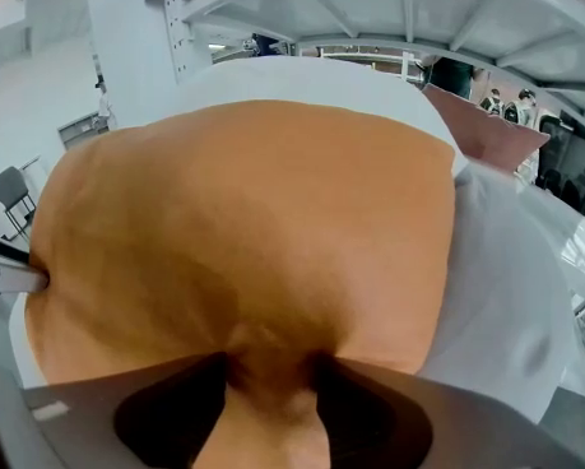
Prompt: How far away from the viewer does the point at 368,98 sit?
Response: Depth: 18.7 centimeters.

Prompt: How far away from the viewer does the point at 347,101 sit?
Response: Depth: 19.2 centimeters.

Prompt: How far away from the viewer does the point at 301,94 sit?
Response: Depth: 21.2 centimeters.

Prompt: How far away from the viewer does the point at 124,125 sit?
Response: Depth: 40.8 centimeters.

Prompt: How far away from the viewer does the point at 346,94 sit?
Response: Depth: 19.5 centimeters.

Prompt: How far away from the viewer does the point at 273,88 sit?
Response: Depth: 22.8 centimeters.

